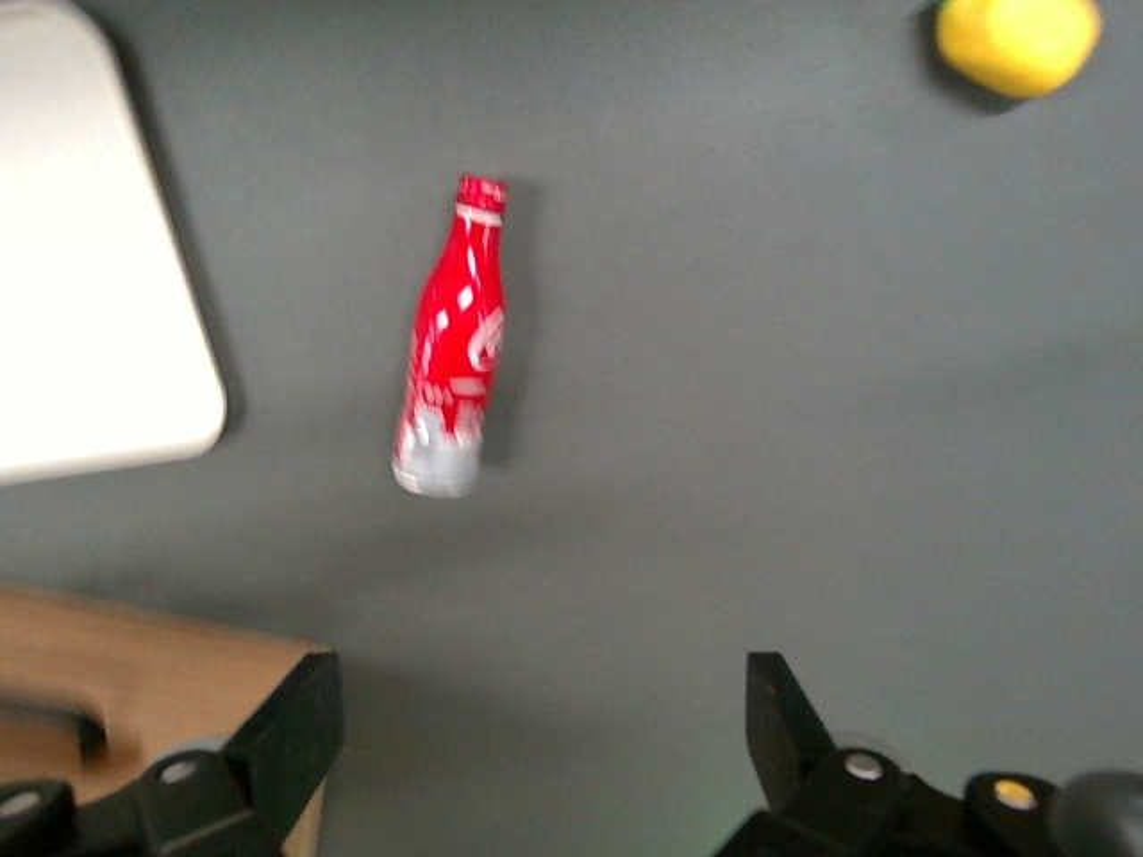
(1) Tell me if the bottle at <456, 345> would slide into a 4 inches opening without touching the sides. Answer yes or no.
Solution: Yes
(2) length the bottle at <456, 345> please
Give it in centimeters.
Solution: 19.2 centimeters
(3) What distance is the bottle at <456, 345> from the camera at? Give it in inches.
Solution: 15.3 inches
